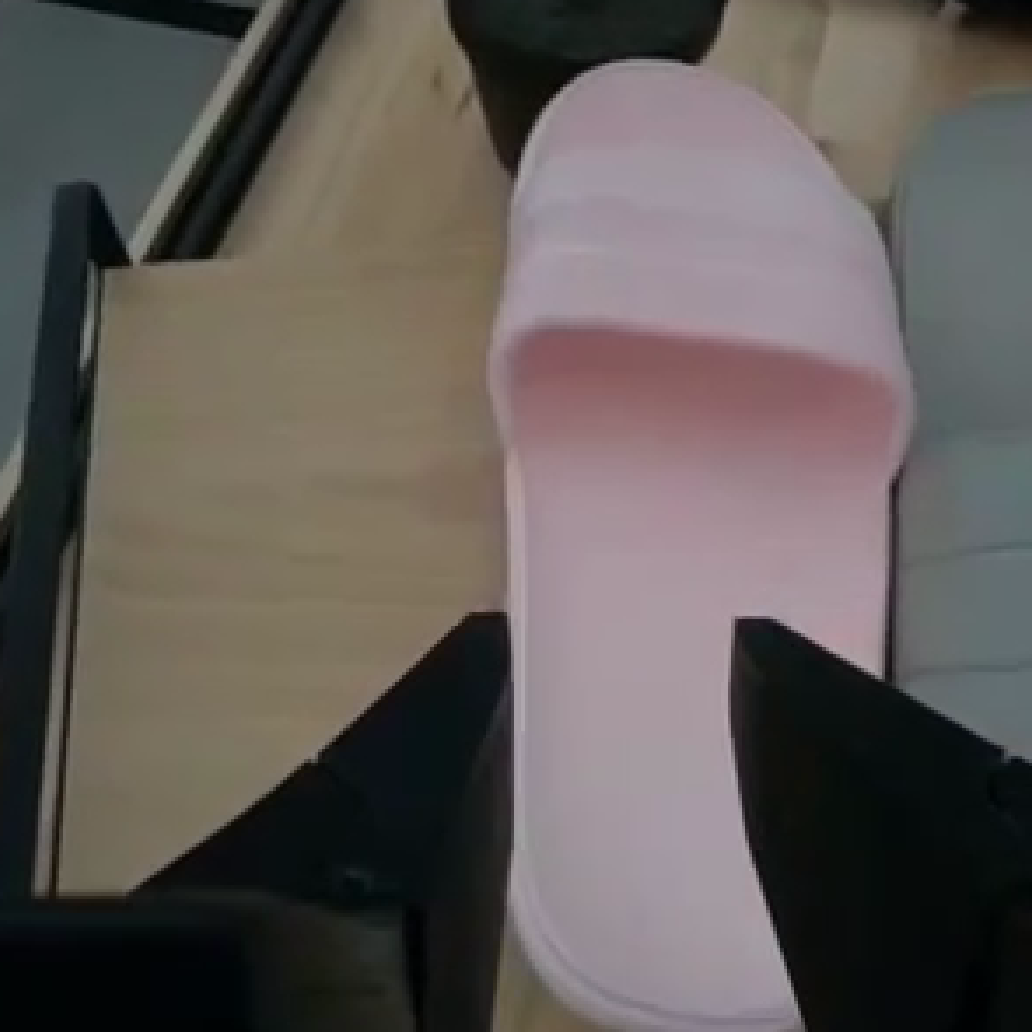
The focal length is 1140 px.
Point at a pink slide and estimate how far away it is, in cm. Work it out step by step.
Position in the image: (673, 400)
Edge pixels: (509, 552), (886, 552)
Size in pixels = 886 − 509 = 377 px
Actual size ≈ 8.4 cm
Depth = focal length × actual size / size in pixels = 1140 × 8.4 / 377 = 25.4 cm
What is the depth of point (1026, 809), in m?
0.067
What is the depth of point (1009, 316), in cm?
28.4
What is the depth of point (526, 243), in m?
0.270
